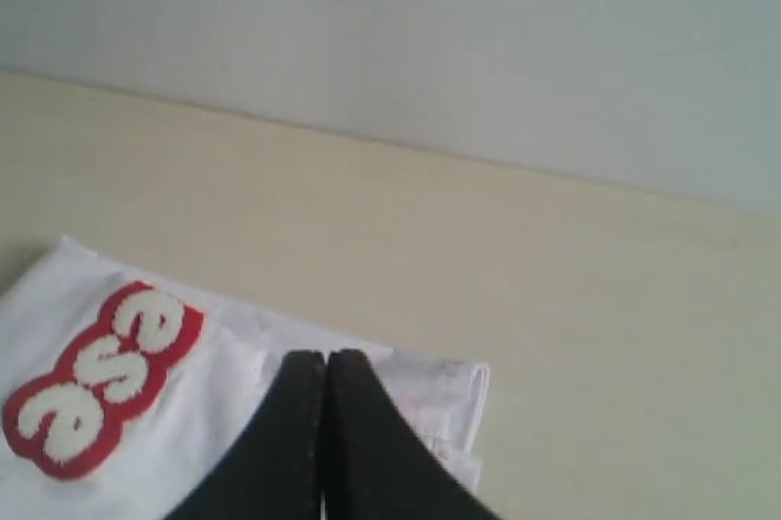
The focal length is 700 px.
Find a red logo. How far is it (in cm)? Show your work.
Pixel: (63, 420)
Edge pixels: (28, 457), (180, 303)
Apparent size = sqrt((180 - 28)^2 + (457 - 303)^2) = 216 px
True size: about 12.7 cm
Distance from the camera = focal length * true size / apparent size = 700 * 12.7 / 216 = 41.2 cm
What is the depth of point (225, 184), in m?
0.56
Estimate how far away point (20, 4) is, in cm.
61.9
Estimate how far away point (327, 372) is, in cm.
10.6
